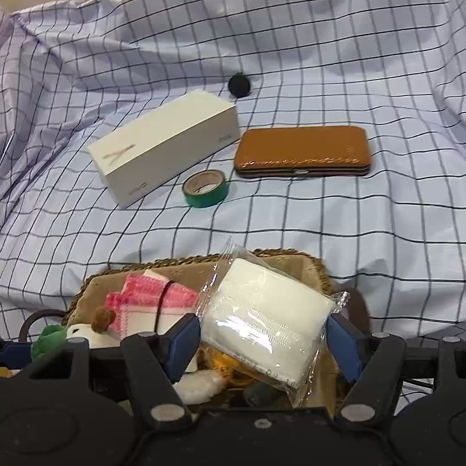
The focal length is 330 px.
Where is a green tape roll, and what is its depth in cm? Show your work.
Position in the image: (194, 190)
Endpoints: (184, 196), (227, 181)
Apparent size = √((227 - 184)² + (196 - 181)²) = 46 px
Real size ≈ 4.7 cm
Depth = focal length · real size / apparent size = 330 · 4.7 / 46 = 33.7 cm
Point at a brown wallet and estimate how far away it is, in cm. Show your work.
Position in the image: (337, 149)
Endpoints: (236, 152), (368, 150)
Apparent size = √((368 - 236)² + (152 - 150)²) = 132 px
Real size ≈ 14.8 cm
Depth = focal length · real size / apparent size = 330 · 14.8 / 132 = 37.0 cm
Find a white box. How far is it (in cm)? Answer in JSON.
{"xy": [144, 153], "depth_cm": 33.4}
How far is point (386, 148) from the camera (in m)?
0.350
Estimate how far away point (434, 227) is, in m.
0.280
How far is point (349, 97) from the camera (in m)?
0.449
